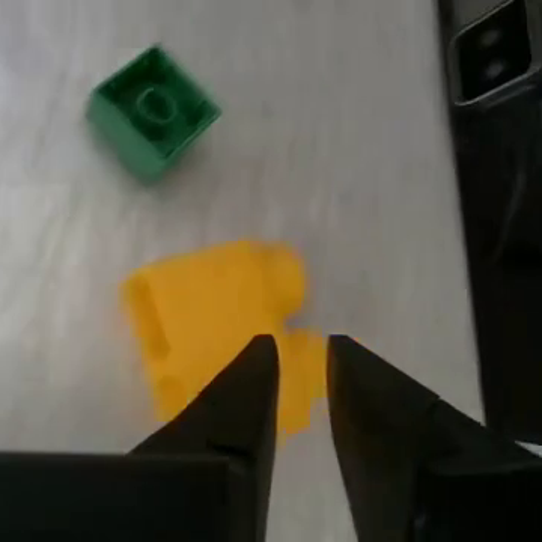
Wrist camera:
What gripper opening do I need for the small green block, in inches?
1.4in

